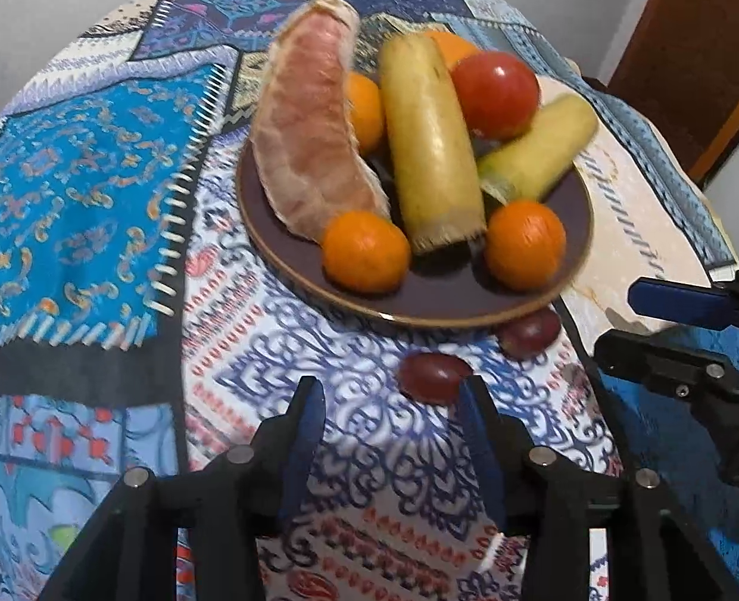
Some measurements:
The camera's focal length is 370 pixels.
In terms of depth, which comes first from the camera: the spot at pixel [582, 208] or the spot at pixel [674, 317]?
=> The spot at pixel [674, 317] is closer.
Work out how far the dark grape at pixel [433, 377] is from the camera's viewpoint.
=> That's 12.7 cm.
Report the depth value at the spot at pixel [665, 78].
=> 115.3 cm.
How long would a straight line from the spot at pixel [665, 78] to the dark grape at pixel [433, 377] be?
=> ~215.3 cm
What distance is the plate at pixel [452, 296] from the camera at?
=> Estimated at 14.7 cm.
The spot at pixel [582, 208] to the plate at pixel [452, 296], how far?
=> Around 9.9 cm.
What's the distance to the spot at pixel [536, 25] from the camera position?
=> Around 122.3 cm.
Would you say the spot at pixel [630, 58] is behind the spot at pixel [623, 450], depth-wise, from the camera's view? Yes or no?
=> yes
